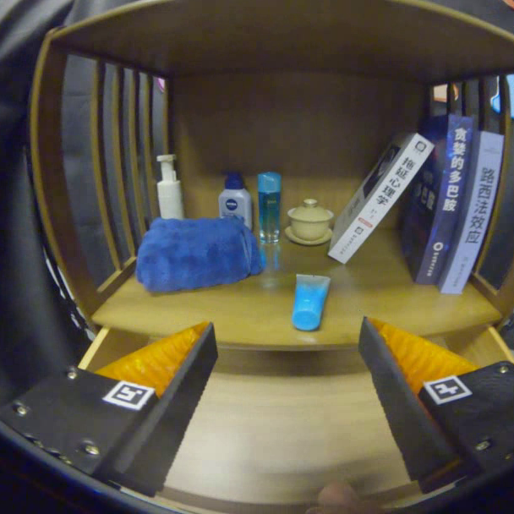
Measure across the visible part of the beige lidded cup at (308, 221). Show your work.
True size ≈ 7.6 cm
Endpoints: (288, 218), (330, 226)
Size in pixels = √((330 − 288)² + (226 − 218)²) = 43 px
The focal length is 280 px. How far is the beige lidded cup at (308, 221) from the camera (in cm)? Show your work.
Distance = focal length × true size ÷ size in pixels = 280 × 7.6 ÷ 43 = 49.5 cm
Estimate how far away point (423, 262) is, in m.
0.36
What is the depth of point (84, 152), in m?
0.51
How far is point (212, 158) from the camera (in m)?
0.54
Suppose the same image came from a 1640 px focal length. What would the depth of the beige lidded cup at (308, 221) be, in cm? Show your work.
Distance = focal length × true size ÷ size in pixels = 1640 × 7.6 ÷ 43 = 289.9 cm
